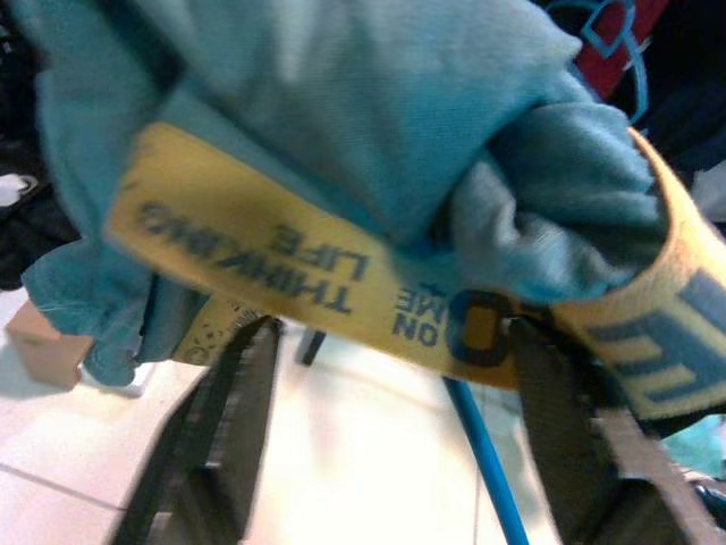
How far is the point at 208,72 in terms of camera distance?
0.281 ft

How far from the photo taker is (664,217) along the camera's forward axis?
0.071 m

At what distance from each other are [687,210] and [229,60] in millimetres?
83

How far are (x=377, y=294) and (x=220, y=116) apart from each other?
5.2 cm

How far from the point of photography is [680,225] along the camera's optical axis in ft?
0.239

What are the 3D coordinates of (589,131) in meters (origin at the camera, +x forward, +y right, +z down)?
(0.074, 0.036, -0.022)

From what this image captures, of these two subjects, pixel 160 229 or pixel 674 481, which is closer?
pixel 674 481

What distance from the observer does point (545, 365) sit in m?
0.088

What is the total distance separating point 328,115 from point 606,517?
0.270 ft

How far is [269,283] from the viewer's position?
0.104 metres

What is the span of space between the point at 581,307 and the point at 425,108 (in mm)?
46

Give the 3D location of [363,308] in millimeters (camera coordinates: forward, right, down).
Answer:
(109, 0, 9)

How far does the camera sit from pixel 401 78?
7.9 centimetres

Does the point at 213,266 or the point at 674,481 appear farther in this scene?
the point at 213,266

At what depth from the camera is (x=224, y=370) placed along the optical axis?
8.4 cm

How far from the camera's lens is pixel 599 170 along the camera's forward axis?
0.074 metres

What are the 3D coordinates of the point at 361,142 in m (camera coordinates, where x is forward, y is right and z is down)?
(0.087, -0.001, -0.024)

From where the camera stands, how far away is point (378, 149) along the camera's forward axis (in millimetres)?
87

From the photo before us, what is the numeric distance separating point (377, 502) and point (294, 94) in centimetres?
89.6

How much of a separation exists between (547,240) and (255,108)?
0.195 feet
